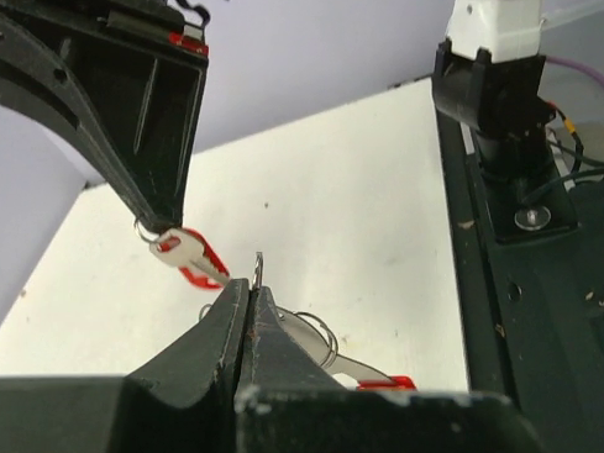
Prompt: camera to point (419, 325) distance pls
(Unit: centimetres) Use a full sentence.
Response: In camera coordinates, point (419, 325) has a depth of 44 cm.

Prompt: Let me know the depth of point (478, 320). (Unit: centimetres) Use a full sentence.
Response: The image puts point (478, 320) at a depth of 43 cm.

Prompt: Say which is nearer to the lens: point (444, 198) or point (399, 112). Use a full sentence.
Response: Of point (444, 198) and point (399, 112), the shallower in depth is point (444, 198).

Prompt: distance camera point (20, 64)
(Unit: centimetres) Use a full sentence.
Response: The depth of point (20, 64) is 21 cm.

